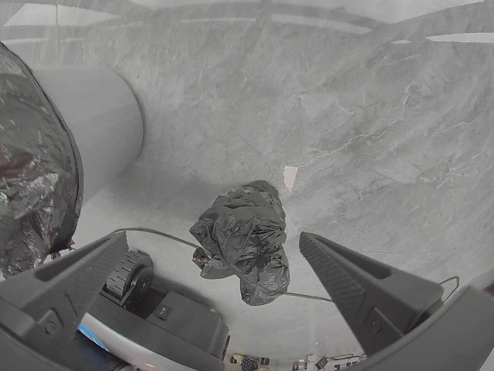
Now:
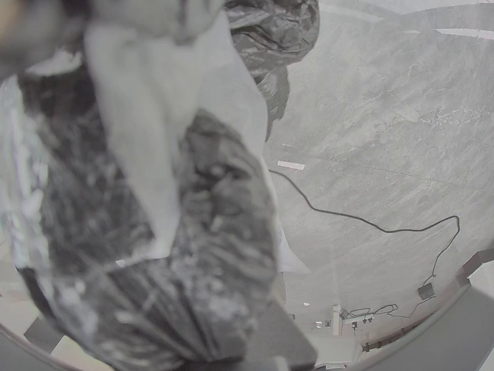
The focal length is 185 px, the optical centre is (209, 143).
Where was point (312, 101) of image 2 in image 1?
[219, 159]
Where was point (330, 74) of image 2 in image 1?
[244, 114]
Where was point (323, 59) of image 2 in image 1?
[227, 88]
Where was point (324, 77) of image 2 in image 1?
[234, 120]
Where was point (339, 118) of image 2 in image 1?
[268, 184]
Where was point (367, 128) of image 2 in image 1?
[323, 199]
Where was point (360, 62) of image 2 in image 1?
[302, 86]
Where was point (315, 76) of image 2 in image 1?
[218, 118]
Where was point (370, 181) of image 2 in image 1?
hidden
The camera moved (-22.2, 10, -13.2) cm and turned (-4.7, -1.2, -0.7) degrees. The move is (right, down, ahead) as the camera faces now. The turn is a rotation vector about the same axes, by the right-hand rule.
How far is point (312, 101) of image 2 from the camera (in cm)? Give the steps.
Same point in image 1: (219, 159)
Lens distortion: too large to triangulate
Depth ≈ 39.5 cm
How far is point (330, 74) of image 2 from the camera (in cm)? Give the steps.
Same point in image 1: (244, 114)
Lens distortion: too large to triangulate
Depth ≈ 35.4 cm
